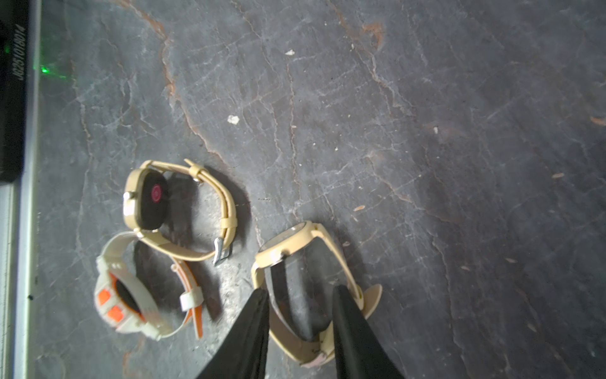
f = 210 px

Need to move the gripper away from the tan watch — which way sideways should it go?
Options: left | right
right
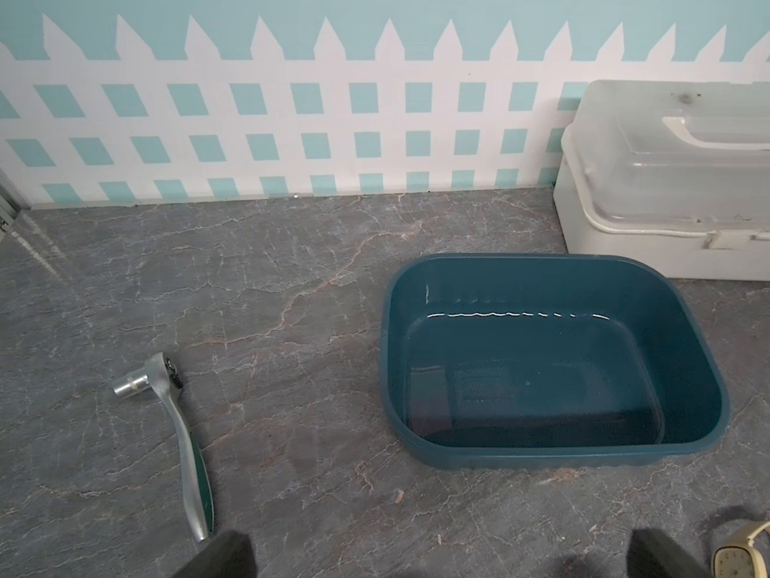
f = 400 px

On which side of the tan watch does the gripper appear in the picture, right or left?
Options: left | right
left
